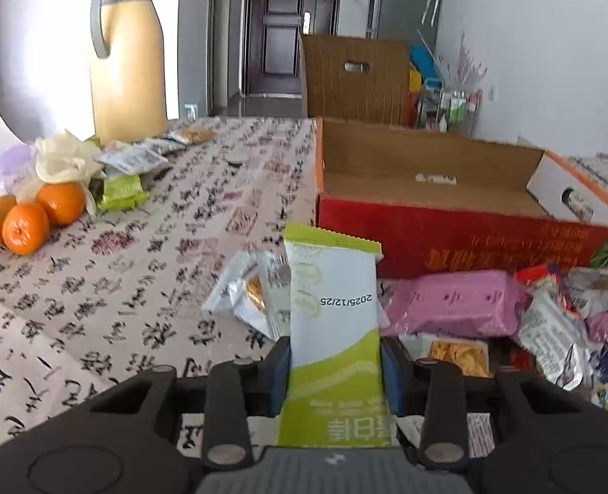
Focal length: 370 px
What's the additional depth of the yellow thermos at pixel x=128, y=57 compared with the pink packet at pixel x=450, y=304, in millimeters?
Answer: about 265 mm
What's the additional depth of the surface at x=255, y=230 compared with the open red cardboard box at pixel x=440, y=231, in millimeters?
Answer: about 87 mm
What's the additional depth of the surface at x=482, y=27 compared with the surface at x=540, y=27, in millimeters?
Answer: about 582 mm
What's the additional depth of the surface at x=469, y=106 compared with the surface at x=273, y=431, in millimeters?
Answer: about 1721 mm
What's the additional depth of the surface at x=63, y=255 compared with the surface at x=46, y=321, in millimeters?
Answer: about 70 mm
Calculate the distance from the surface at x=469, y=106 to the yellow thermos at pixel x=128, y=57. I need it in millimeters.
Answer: about 1935 mm
